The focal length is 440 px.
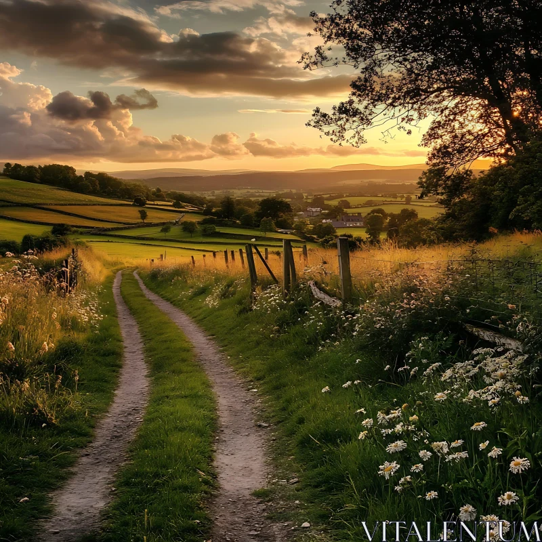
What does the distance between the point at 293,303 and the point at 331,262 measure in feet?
7.44

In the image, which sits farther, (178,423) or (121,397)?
(121,397)

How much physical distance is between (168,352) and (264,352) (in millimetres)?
2564

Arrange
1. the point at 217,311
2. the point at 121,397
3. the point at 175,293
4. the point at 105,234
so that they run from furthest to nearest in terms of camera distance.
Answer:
the point at 105,234, the point at 175,293, the point at 217,311, the point at 121,397

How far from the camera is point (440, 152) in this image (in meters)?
20.4

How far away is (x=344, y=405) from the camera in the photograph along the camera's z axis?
620 centimetres

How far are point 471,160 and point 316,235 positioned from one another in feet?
79.0

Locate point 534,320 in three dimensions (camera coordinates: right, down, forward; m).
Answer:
(2.91, 0.54, 4.87)

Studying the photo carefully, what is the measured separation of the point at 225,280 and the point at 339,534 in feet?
49.2

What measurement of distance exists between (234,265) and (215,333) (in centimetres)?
837

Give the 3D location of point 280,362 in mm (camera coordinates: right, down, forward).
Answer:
(191, 1918, 9234)

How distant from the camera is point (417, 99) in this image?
1905 cm

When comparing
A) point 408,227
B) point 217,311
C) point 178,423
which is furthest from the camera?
point 408,227

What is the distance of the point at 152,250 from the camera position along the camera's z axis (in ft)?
210

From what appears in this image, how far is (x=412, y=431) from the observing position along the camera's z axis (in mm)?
4457

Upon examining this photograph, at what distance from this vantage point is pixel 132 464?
5492 mm

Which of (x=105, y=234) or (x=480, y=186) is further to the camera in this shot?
(x=105, y=234)

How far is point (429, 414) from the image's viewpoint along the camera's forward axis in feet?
15.5

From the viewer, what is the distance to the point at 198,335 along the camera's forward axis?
1343 cm

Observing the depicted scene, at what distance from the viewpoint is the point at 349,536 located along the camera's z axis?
3.86 metres

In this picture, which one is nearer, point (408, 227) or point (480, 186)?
point (480, 186)

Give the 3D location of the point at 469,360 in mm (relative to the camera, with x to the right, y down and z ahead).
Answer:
(2681, 1205, 5980)

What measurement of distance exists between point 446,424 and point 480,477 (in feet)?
2.50
